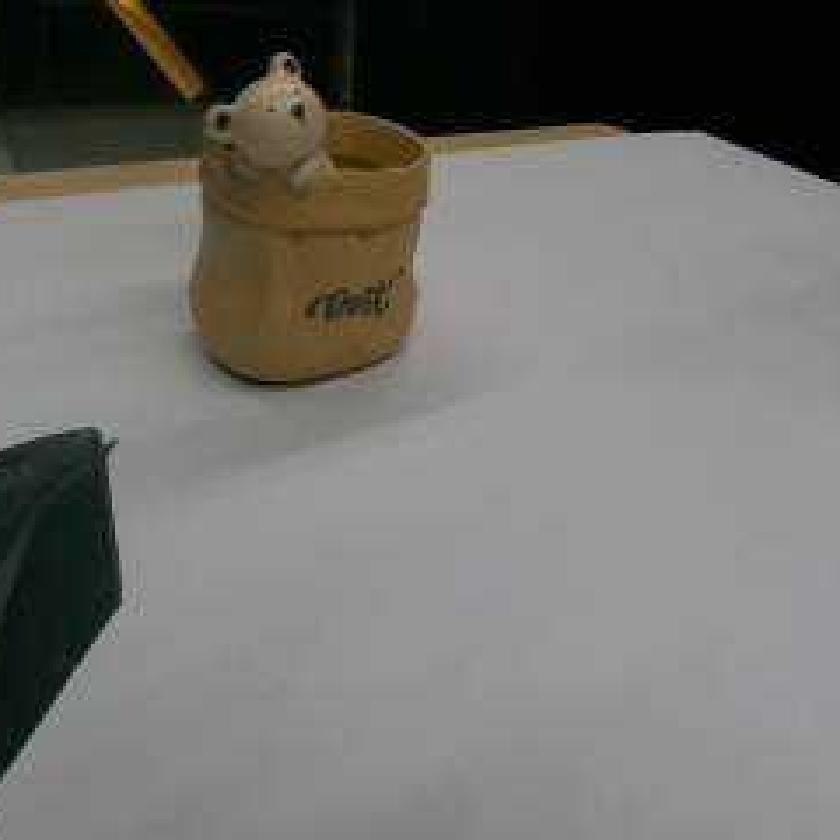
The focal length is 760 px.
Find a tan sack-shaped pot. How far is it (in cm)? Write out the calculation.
Pixel: (309, 246)
Edge pixels: (297, 383), (320, 100)
Span in pixels = √((320 - 297)² + (383 - 100)²) = 284 px
Real span ≈ 9.3 cm
Depth = focal length × real span / span in pixels = 760 × 9.3 / 284 = 24.9 cm
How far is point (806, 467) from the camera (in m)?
0.27
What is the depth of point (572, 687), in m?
0.18
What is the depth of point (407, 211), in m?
0.26
